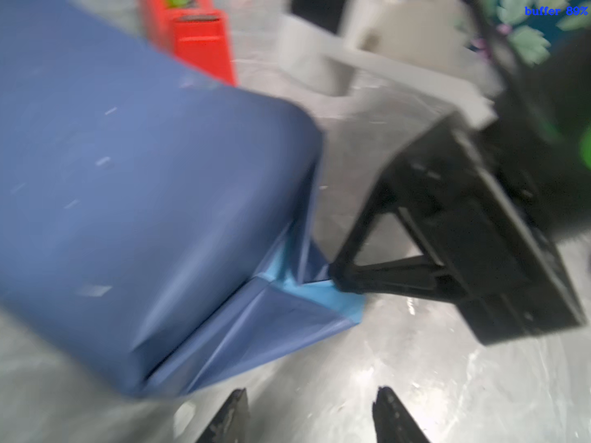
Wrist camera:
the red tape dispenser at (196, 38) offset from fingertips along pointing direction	21.2 centimeters
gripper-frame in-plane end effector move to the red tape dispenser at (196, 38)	9.3 centimeters left and 13.1 centimeters up
